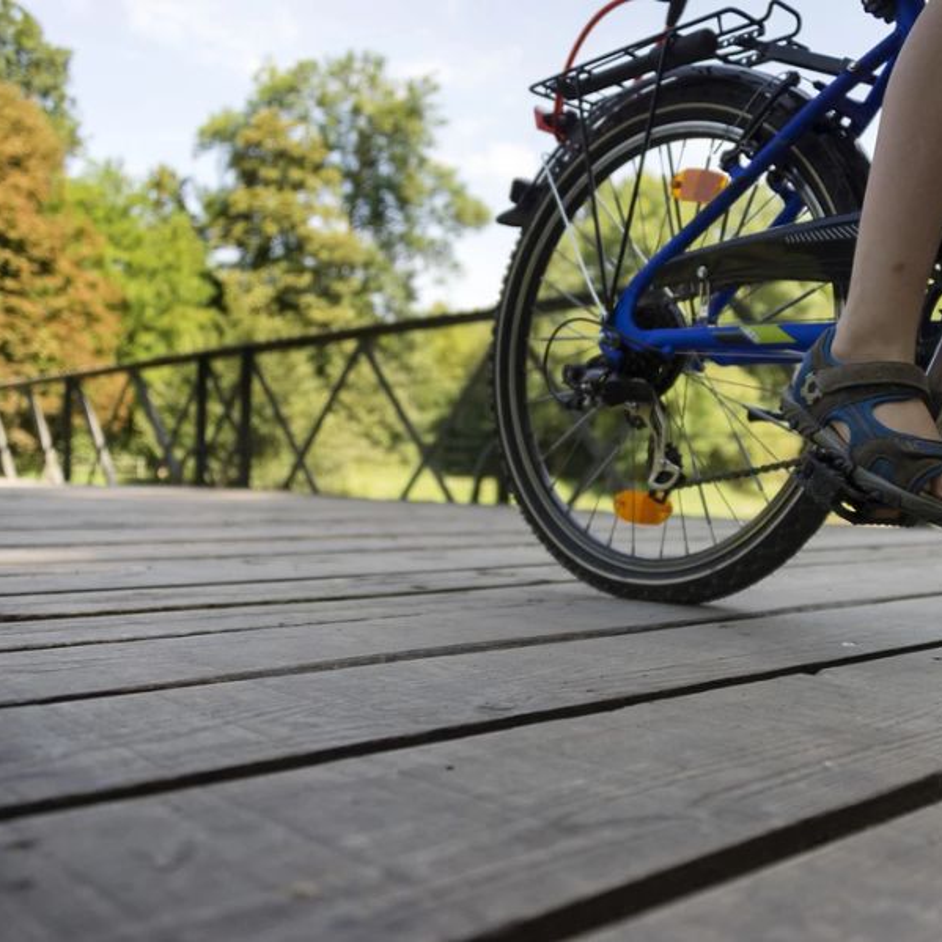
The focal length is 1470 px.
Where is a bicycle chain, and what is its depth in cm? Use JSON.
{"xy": [738, 474], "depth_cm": 137.4}
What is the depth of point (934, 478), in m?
1.100
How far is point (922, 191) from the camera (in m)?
1.132
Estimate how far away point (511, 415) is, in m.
1.651
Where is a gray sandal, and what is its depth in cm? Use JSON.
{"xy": [873, 445], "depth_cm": 112.3}
